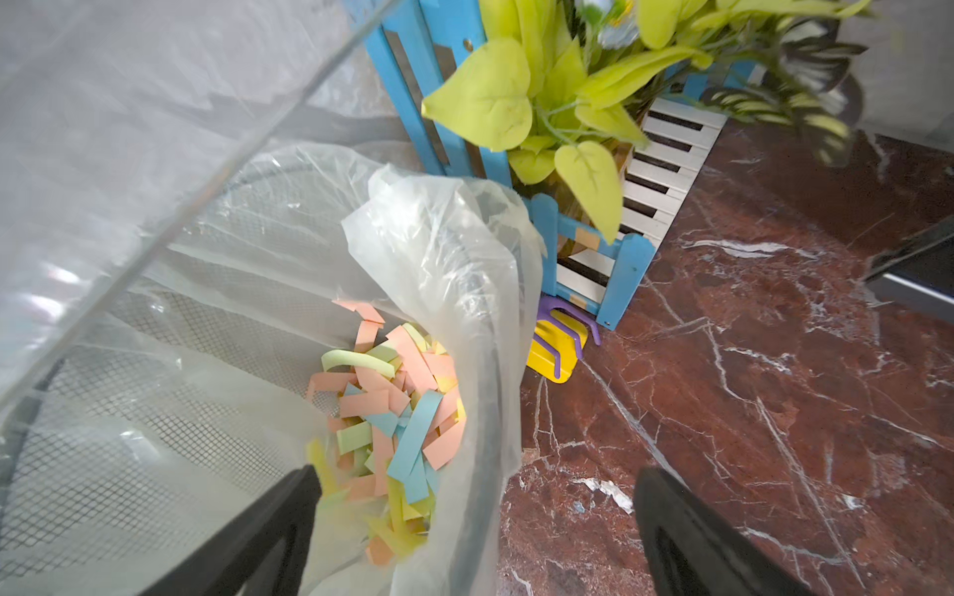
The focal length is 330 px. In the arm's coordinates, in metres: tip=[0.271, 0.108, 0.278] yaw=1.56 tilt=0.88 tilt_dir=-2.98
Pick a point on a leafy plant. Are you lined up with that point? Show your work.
Leafy plant: at (544, 96)
Where the gripper would land if it went straight down: (529, 455)
Gap right in the image ≈ 0.035 m
Gap up in the image ≈ 0.181 m
Image right, in the arm's axes = (cos(yaw), sin(yaw)) = (cos(1.56), sin(1.56)) = (0.011, 1.000)
Image up, in the arm's axes = (-sin(yaw), cos(yaw)) = (-1.000, 0.011)
Move = gap right · image right + gap up · image up = 0.035 · (0.011, 1.000) + 0.181 · (-1.000, 0.011) = (-0.181, 0.037) m
New position = tip + move = (0.271, 0.108) + (-0.181, 0.037) = (0.090, 0.145) m
Distance to move = √((-0.181)² + 0.037²) = 0.185 m
Lined up (within 0.02 m)? 0.185 ≥ 0.02, so no
